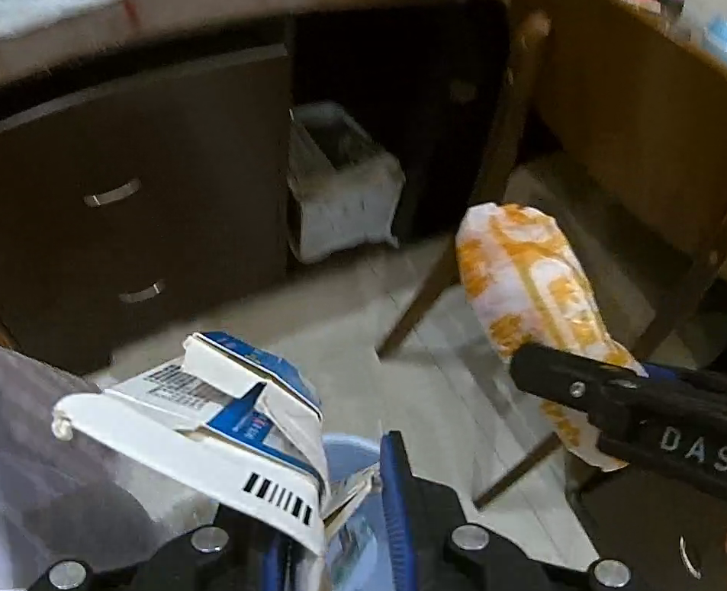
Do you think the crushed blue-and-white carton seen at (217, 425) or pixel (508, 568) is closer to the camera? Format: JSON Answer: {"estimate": "pixel (508, 568)"}
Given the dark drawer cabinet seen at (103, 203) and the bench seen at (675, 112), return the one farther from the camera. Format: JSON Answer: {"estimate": "dark drawer cabinet"}
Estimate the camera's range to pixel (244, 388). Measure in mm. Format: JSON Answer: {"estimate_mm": 110}
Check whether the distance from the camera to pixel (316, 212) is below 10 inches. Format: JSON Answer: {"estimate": false}
